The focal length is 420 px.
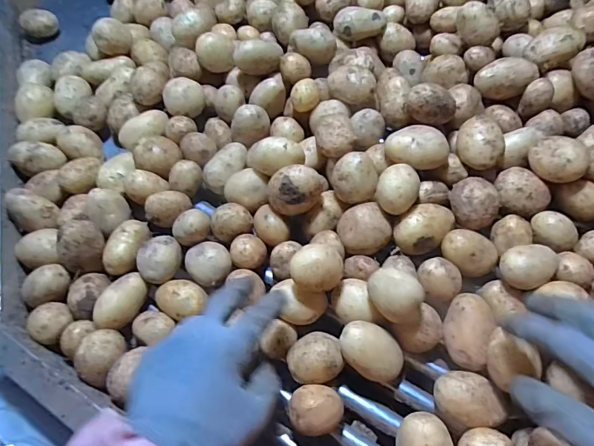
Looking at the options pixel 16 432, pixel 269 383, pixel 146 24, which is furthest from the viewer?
pixel 146 24

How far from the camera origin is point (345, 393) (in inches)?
15.04

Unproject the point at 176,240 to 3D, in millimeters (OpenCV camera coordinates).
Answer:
(-126, 18, 440)

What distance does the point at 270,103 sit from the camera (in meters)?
0.502

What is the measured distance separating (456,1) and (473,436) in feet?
1.619

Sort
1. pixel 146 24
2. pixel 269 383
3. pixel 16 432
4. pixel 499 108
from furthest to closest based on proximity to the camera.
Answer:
1. pixel 146 24
2. pixel 499 108
3. pixel 16 432
4. pixel 269 383

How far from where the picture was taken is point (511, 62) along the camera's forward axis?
458 millimetres

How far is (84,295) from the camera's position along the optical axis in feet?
1.369

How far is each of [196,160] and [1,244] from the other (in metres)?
0.217

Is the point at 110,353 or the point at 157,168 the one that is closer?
the point at 110,353

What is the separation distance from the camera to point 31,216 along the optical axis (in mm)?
456

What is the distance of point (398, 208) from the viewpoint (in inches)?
15.68

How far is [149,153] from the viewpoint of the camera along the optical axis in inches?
18.67

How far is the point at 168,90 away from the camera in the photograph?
1.657ft

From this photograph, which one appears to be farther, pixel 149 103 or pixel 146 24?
pixel 146 24

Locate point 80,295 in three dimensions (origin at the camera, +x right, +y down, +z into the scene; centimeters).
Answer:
(-21.3, 7.1, 41.7)

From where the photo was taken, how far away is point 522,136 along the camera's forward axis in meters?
0.435

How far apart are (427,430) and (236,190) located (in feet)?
0.950

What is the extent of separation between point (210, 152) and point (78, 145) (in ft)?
0.534

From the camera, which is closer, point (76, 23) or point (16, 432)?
point (16, 432)

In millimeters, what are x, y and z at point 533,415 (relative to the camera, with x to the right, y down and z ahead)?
(153, 124, 263)

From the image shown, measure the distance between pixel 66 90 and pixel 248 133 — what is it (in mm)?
262

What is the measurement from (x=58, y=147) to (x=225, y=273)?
27.5cm
